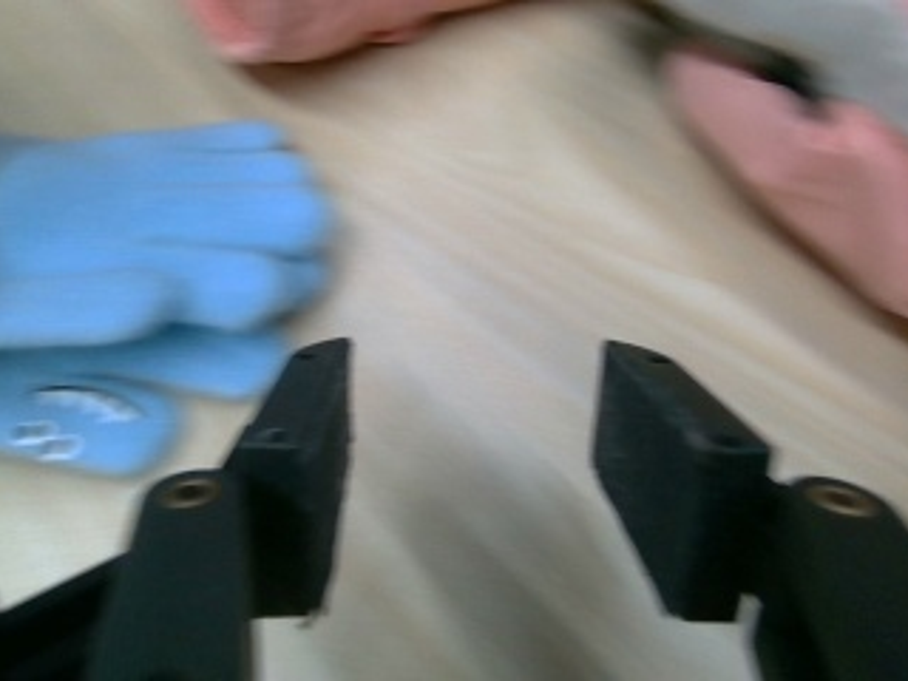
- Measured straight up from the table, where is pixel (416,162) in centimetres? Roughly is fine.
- about 0 centimeters
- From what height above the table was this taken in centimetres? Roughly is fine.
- about 12 centimeters
